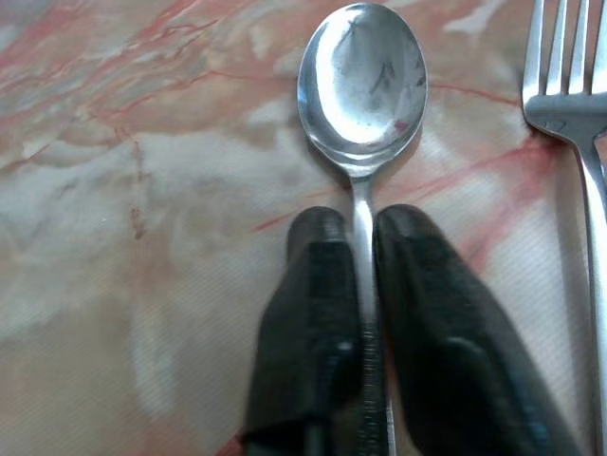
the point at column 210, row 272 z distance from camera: 11.5 centimetres
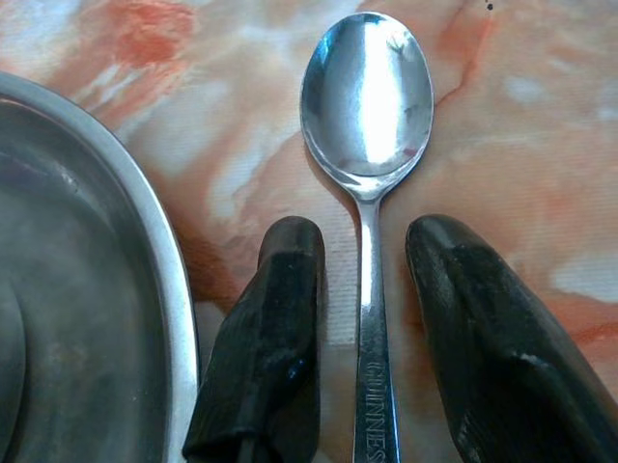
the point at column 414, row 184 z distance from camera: 11.4 centimetres
